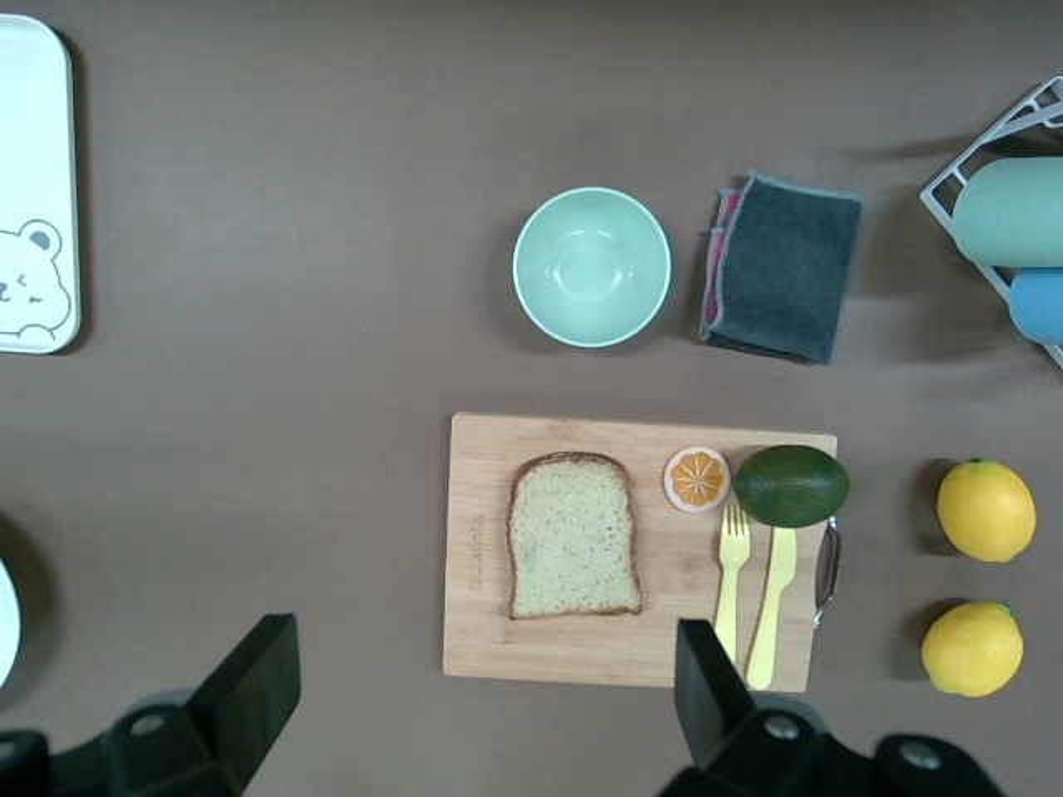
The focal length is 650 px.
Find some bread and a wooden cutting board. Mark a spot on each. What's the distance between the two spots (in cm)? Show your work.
Bread: at (570, 518), depth ≈ 55.3 cm
Wooden cutting board: at (485, 646), depth ≈ 57.2 cm
Difference in the image plane ≈ 14.0 cm
Depth difference = 57.2 - 55.3 = 1.9 cm
Total distance = sqrt(difference in the image plane^2 + depth difference^2) = sqrt(14.0^2 + 1.9^2) = 14.1 cm
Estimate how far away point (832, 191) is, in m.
0.525
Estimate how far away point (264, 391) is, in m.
0.557
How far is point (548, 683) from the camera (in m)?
0.588
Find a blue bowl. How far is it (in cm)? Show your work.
Location: (592, 261)
Edges: (592, 188), (592, 346)
Size in pixels = 346 - 188 = 158 px
Actual size ≈ 12.0 cm
Depth = focal length * actual size / size in pixels = 650 * 12.0 / 158 = 49.4 cm
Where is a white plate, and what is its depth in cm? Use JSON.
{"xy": [39, 216], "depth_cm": 53.3}
